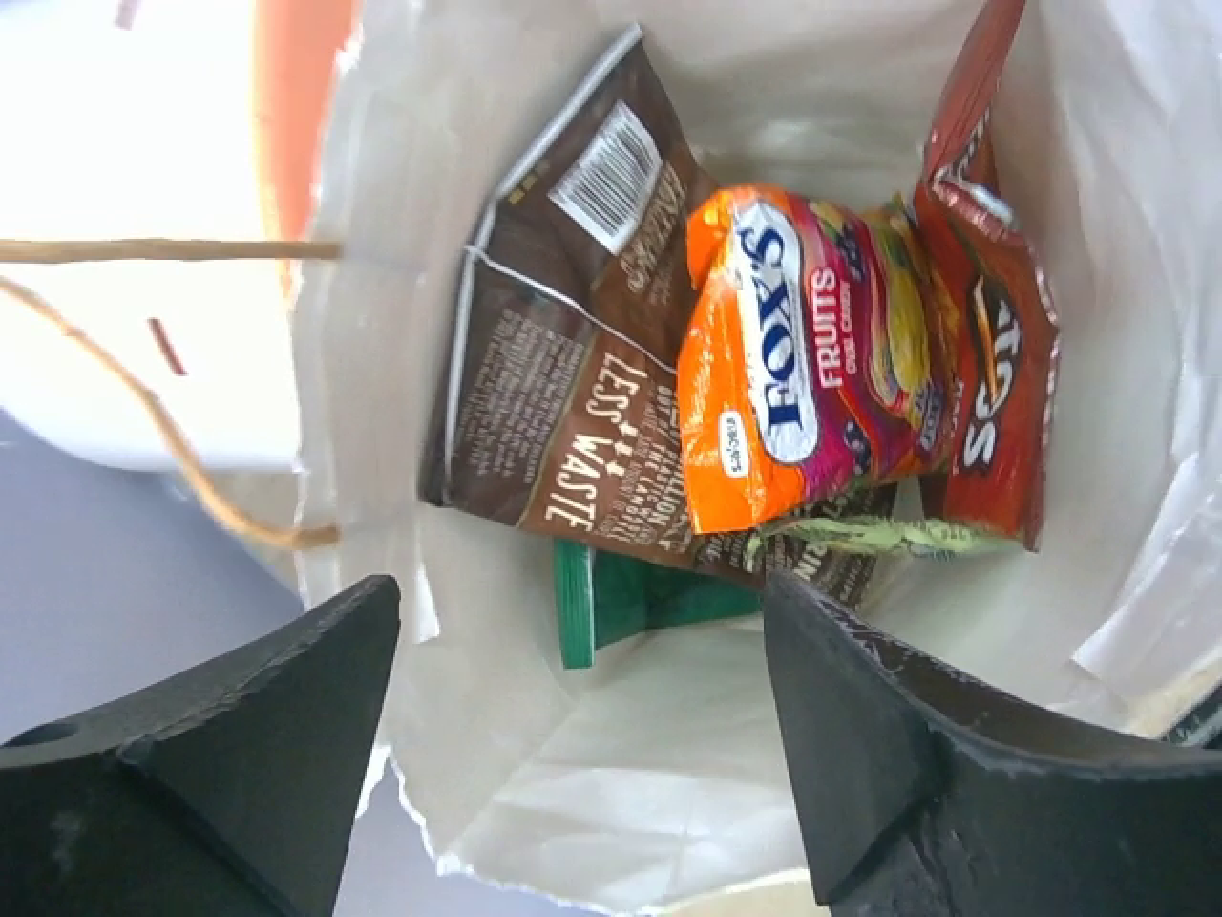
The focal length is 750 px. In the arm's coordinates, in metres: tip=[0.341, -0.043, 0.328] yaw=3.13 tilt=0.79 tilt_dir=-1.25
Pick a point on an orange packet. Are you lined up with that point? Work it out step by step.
Orange packet: at (802, 363)
Where the gripper would land if lowered vertically: (698, 506)
Gap right in the image ≈ 0.031 m
Gap up in the image ≈ 0.050 m
Image right, in the arm's axes = (cos(yaw), sin(yaw)) = (cos(3.13), sin(3.13)) = (-1.000, 0.012)
Image up, in the arm's axes = (-sin(yaw), cos(yaw)) = (-0.012, -1.000)
Move = gap right × image right + gap up × image up = 0.031 × (-1.000, 0.012) + 0.050 × (-0.012, -1.000) = (-0.032, -0.050) m
Target = tip + move = (0.341, -0.043) + (-0.032, -0.050) = (0.309, -0.093) m
Distance to move = √((-0.032)² + (-0.050)²) = 0.059 m
Lined up (within 0.02 m)? 0.059 ≥ 0.02, so no
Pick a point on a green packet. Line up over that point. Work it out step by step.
Green packet: at (640, 593)
Where the gripper would land if lowered vertically: (698, 506)
Gap right in the image ≈ -0.042 m
Gap up in the image ≈ -0.054 m
Image right, in the arm's axes = (cos(yaw), sin(yaw)) = (cos(3.13), sin(3.13)) = (-1.000, 0.012)
Image up, in the arm's axes = (-sin(yaw), cos(yaw)) = (-0.012, -1.000)
Move = gap right × image right + gap up × image up = -0.042 × (-1.000, 0.012) + (-0.054) × (-0.012, -1.000) = (0.043, 0.053) m
Target = tip + move = (0.341, -0.043) + (0.043, 0.053) = (0.384, 0.010) m
Distance to move = √(0.043² + 0.053²) = 0.068 m
Lined up before moving (within 0.02 m)? 0.068 ≥ 0.02, so no
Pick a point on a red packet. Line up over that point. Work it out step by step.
Red packet: at (984, 325)
Where the gripper would land if lowered vertically: (698, 506)
Gap right in the image ≈ 0.099 m
Gap up in the image ≈ 0.066 m
Image right, in the arm's axes = (cos(yaw), sin(yaw)) = (cos(3.13), sin(3.13)) = (-1.000, 0.012)
Image up, in the arm's axes = (-sin(yaw), cos(yaw)) = (-0.012, -1.000)
Move = gap right × image right + gap up × image up = 0.099 × (-1.000, 0.012) + 0.066 × (-0.012, -1.000) = (-0.100, -0.065) m
Target = tip + move = (0.341, -0.043) + (-0.100, -0.065) = (0.241, -0.108) m
Distance to move = √((-0.100)² + (-0.065)²) = 0.119 m
Lined up before moving (within 0.02 m)? 0.119 ≥ 0.02, so no
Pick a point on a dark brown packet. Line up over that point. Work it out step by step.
Dark brown packet: at (573, 363)
Where the gripper would land if lowered vertically: (698, 506)
Gap right in the image ≈ -0.044 m
Gap up in the image ≈ 0.048 m
Image right, in the arm's axes = (cos(yaw), sin(yaw)) = (cos(3.13), sin(3.13)) = (-1.000, 0.012)
Image up, in the arm's axes = (-sin(yaw), cos(yaw)) = (-0.012, -1.000)
Move = gap right × image right + gap up × image up = -0.044 × (-1.000, 0.012) + 0.048 × (-0.012, -1.000) = (0.043, -0.049) m
Target = tip + move = (0.341, -0.043) + (0.043, -0.049) = (0.384, -0.092) m
Distance to move = √(0.043² + (-0.049)²) = 0.065 m
Lined up before moving (within 0.02 m)? 0.065 ≥ 0.02, so no
